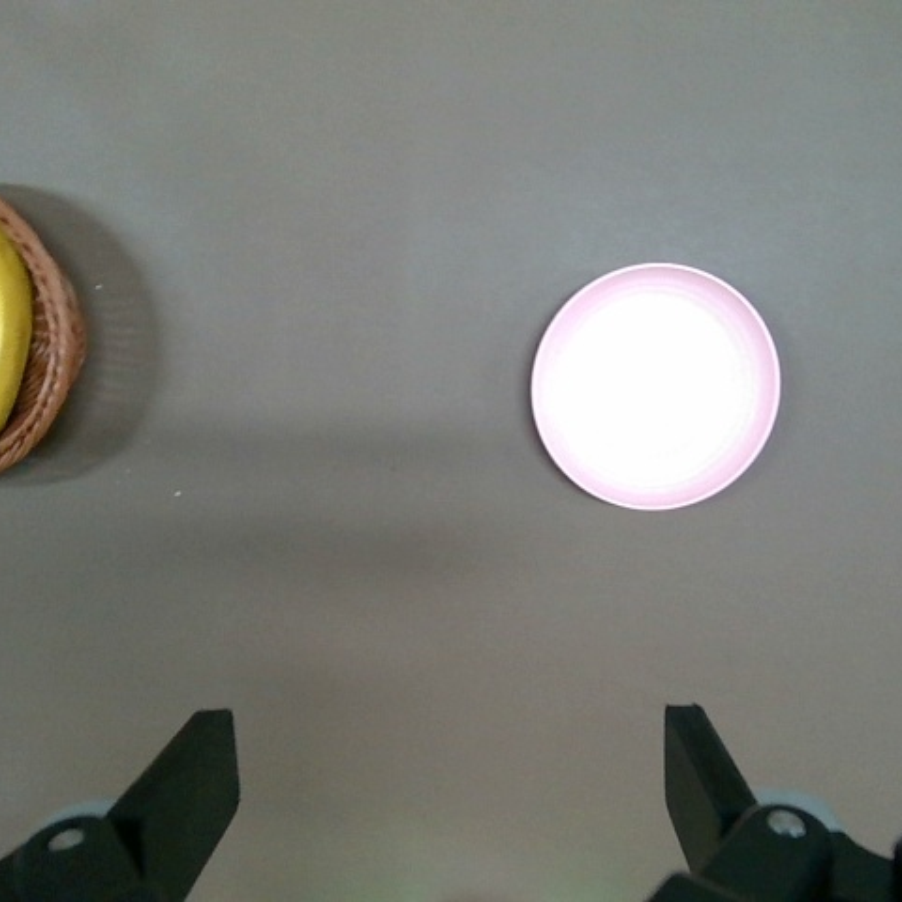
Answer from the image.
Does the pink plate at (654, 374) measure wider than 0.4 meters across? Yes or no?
No.
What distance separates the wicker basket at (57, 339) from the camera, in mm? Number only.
548
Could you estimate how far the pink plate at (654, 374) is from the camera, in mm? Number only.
591
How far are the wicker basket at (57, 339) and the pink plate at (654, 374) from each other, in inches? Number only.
18.3
